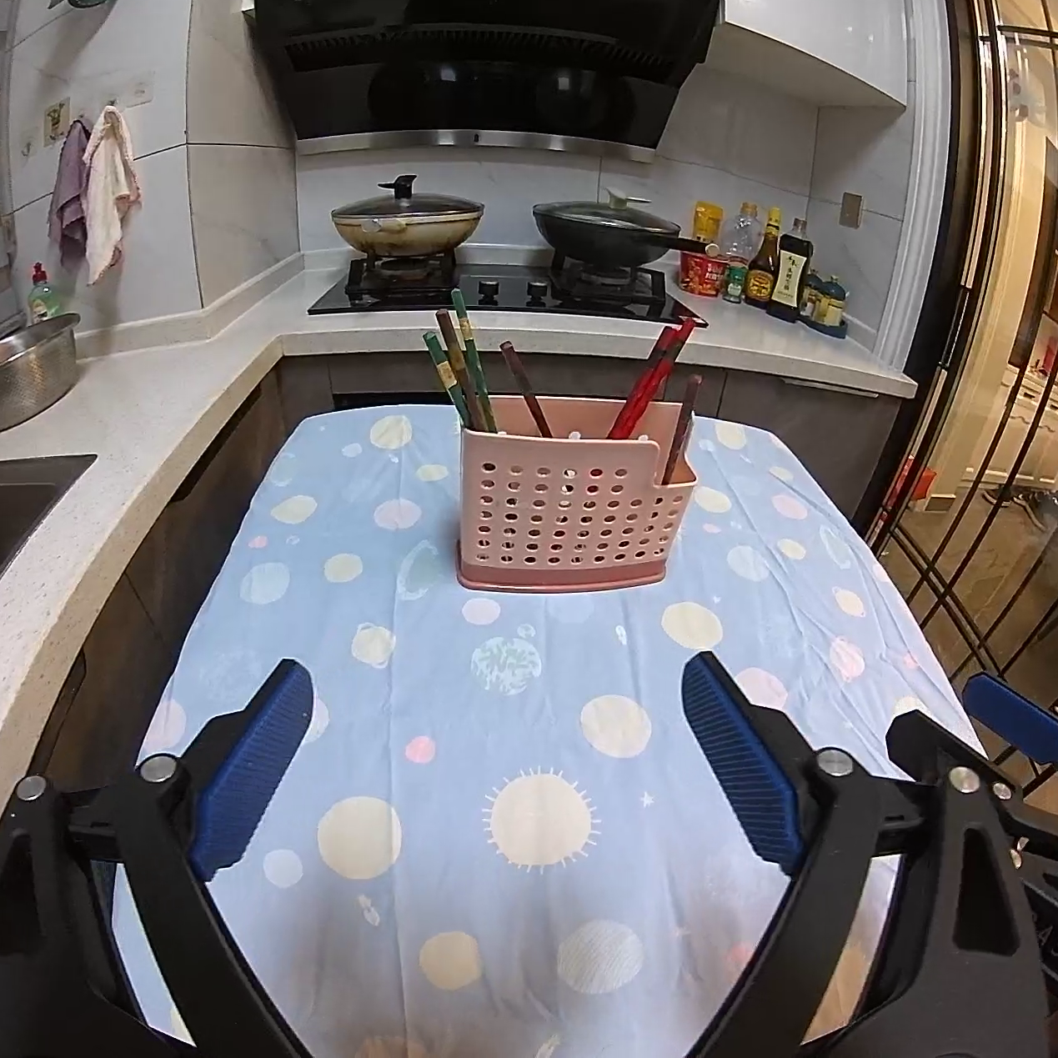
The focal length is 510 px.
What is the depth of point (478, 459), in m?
0.35
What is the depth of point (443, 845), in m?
0.25
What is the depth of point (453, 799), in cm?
27.7
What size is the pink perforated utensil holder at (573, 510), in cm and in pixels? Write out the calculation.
Real span ≈ 15.7 cm
Opposite edges: (575, 590), (580, 398)
Span in the image = √((580 − 575)² + (590 − 398)²) = 192 px
